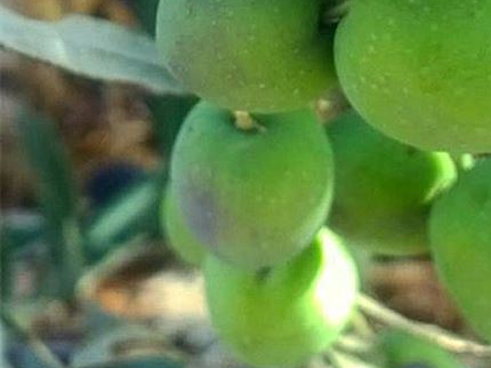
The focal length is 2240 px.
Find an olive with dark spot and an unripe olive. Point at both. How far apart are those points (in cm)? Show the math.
Olive with dark spot: at (252, 183), depth ≈ 23.6 cm
Unripe olive: at (449, 55), depth ≈ 21.0 cm
Gap across the image ≈ 2.3 cm
Depth gap = 23.6 - 21.0 = 2.6 cm
Straight-line distance = √(gap across the image² + depth gap²) = √(2.3² + 2.6²) = 3.5 cm
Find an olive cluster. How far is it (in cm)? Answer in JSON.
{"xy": [376, 154], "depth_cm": 25.2}
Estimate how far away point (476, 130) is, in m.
0.21
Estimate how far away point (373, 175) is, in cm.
25.1
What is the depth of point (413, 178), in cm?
25.1
